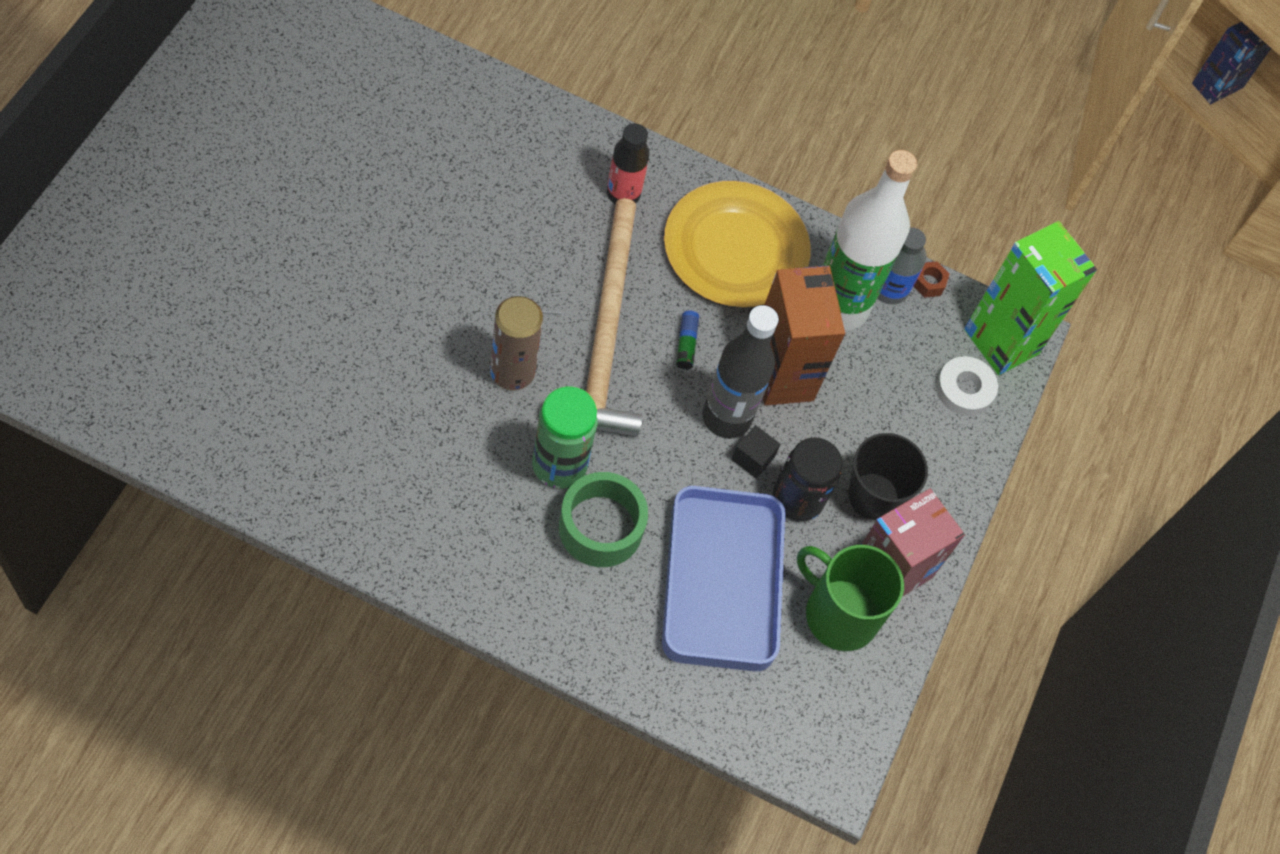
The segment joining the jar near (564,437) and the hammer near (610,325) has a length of 0.24 m.
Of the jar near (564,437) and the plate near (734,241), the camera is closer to the jar.
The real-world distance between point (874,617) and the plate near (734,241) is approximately 0.55 m.
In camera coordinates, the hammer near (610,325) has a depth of 2.02 m.
